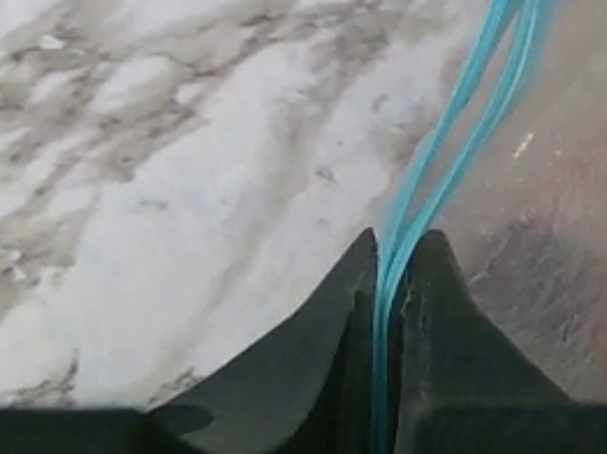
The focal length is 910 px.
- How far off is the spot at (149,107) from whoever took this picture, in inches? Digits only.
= 17.5
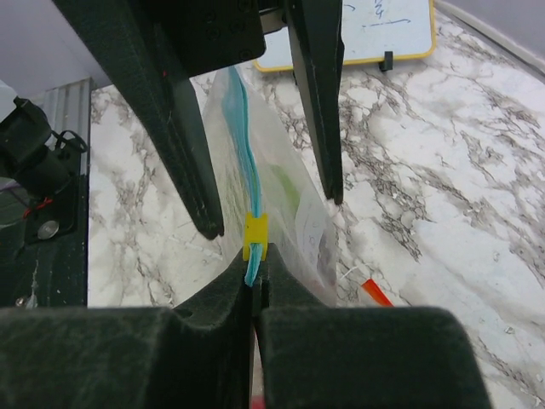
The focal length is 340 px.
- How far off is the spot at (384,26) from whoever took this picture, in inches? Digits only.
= 21.6
